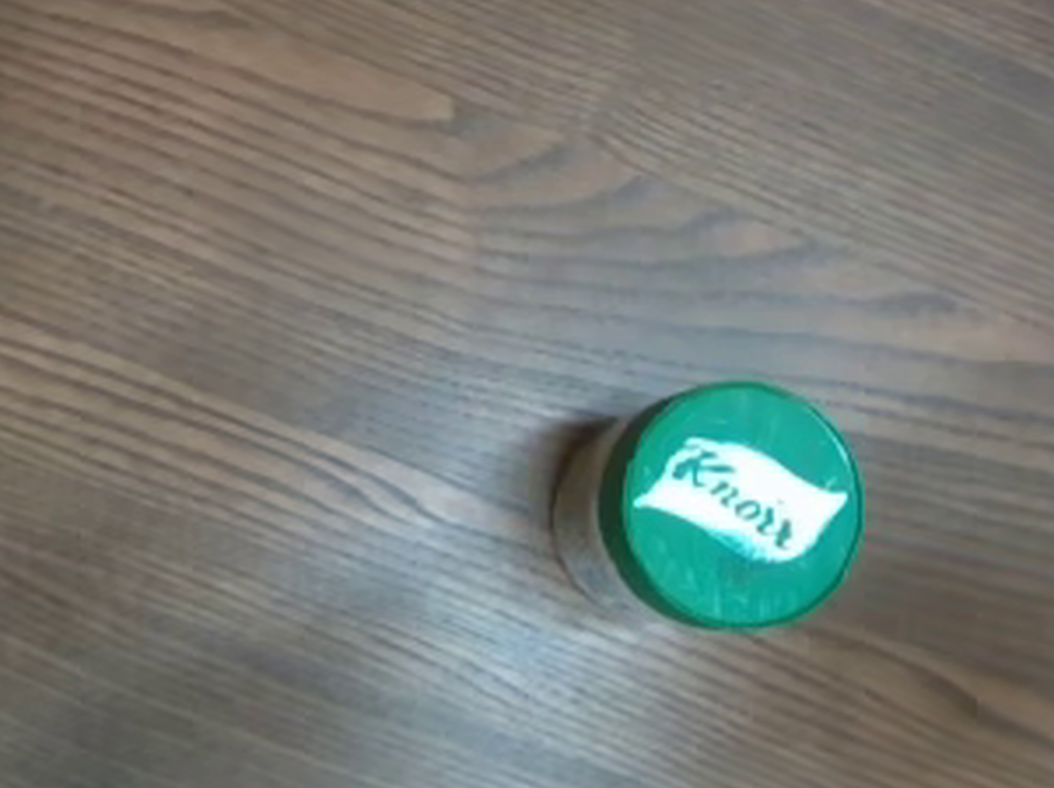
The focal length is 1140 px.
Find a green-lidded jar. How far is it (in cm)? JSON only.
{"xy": [709, 492], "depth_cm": 29.4}
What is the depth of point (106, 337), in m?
0.37
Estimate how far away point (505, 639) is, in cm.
37.2
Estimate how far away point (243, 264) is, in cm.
37.3
